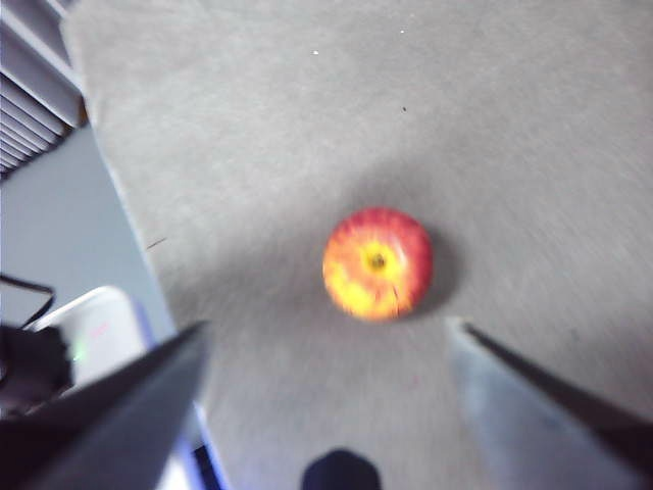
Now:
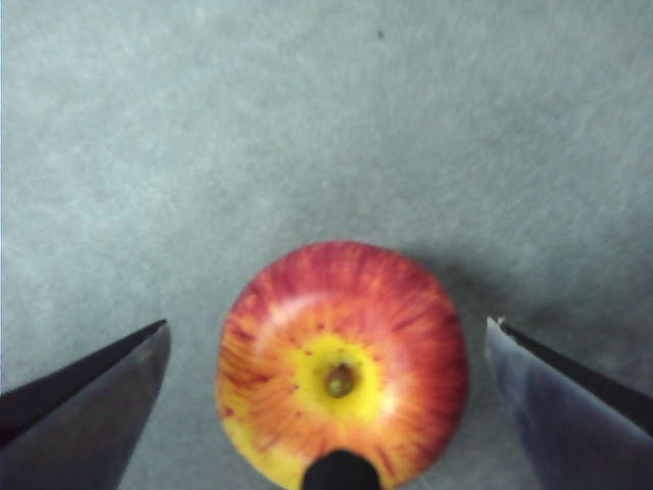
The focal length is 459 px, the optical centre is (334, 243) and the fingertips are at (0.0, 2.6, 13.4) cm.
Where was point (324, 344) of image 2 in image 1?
[372, 247]
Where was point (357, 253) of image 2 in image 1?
[388, 211]
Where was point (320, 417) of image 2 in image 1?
[370, 274]
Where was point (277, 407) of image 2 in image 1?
[352, 269]
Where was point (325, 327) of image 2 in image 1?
[374, 238]
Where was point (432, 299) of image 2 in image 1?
[419, 232]
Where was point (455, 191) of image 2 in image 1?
[438, 193]
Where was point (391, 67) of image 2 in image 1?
[409, 127]
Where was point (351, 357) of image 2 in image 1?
[383, 252]
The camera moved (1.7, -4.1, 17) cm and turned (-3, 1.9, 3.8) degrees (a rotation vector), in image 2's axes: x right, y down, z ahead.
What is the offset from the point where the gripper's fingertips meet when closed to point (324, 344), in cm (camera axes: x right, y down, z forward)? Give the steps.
Match in image 1: (372, 247)
Lens distortion: small
Without the rotation = (372, 247) rotated by (3, -1.9, -3.8) degrees = (356, 221)
Disparity in y = 221 - 344 = -123 px
Pixels from centre = 221 - 243 = -22 px
Depth = (focal length * move down - pixels from centre * move ahead) / disparity = (459 * (-4.1) - (-22) * 17) / (-123) = (-1881.9 - (-374)) / (-123) = -1507.9 / (-123) = 12.3 cm
Right of the camera = (x - centre x) * depth / focal length = (324 - 334) * 12.3 / 459 = -0.3 cm
Down from the camera = (y - centre y) * depth / focal length = (344 - 243) * 12.3 / 459 = 2.7 cm
From the fingertips = (right, down, depth) - fingertips = (-0.3, 2.7, 12.3) - (0.0, 2.6, 13.4) = (-0.3, 0.1, -1.1) cm
Would the fingertips close on that exact spot? yes
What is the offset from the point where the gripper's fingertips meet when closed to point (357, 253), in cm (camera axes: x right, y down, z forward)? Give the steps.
Match in image 1: (388, 211)
Lens distortion: small
Without the rotation = (388, 211) rotated by (3, -1.9, -3.8) degrees = (370, 184)
Disparity in y = 184 - 253 = -69 px
Pixels from centre = 184 - 243 = -59 px
Depth = (focal length * move down - pixels from centre * move ahead) / disparity = (459 * (-4.1) - (-59) * 17) / (-69) = (-1881.9 - (-1003)) / (-69) = -878.9 / (-69) = 12.7 cm
Right of the camera = (x - centre x) * depth / focal length = (357 - 334) * 12.7 / 459 = 0.6 cm
Down from the camera = (y - centre y) * depth / focal length = (253 - 243) * 12.7 / 459 = 0.3 cm
From the fingertips = (right, down, depth) - fingertips = (0.6, 0.3, 12.7) - (0.0, 2.6, 13.4) = (0.6, -2.3, -0.7) cm
Would the fingertips close on that exact spot? no
